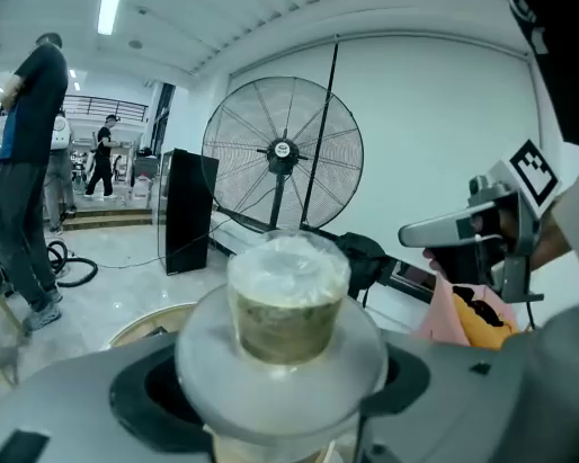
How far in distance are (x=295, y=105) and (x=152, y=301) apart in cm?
161.8

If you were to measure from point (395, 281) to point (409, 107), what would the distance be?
1.467 m

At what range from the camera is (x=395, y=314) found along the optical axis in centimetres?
105.8

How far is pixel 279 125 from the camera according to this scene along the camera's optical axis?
0.790m

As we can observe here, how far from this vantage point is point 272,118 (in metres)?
0.769

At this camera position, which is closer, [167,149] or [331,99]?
[331,99]

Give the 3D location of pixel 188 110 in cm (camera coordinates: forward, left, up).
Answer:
(286.5, 211.8, 265.3)

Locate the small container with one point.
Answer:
(286, 299)

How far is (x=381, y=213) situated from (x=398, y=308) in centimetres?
73.8

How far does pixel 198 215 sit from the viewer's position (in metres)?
1.443

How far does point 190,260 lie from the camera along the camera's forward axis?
1.502 meters

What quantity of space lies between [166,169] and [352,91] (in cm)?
184.9

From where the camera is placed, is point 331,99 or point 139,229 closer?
point 331,99

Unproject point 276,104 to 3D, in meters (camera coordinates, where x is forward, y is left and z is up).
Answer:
(0.747, 0.055, 0.648)

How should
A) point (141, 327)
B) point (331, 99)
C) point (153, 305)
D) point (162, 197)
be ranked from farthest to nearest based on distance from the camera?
point (162, 197)
point (153, 305)
point (331, 99)
point (141, 327)

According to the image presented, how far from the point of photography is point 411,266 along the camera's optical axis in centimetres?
124.6

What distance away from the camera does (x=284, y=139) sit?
0.809 metres

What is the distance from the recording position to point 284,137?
81.0 centimetres
